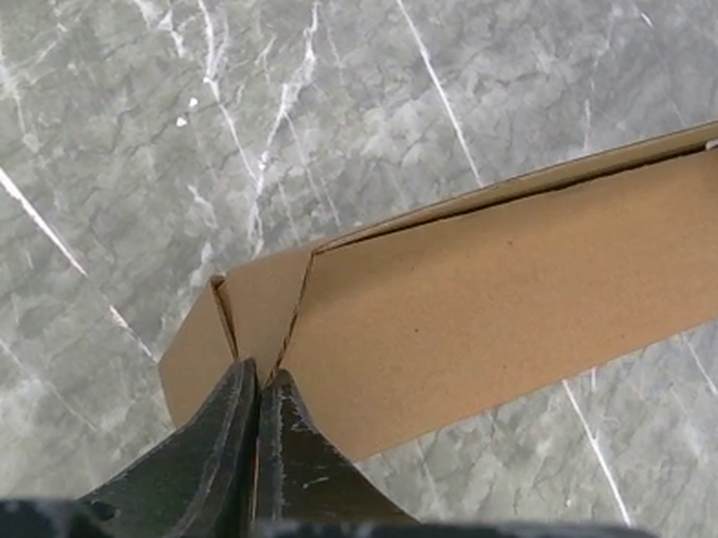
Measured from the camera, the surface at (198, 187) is 27 centimeters away.
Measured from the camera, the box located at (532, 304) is 19 centimeters away.
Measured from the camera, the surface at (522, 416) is 29 centimeters away.
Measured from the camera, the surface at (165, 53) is 29 centimeters away.
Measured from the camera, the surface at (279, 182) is 29 centimeters away.
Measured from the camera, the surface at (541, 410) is 30 centimeters away.
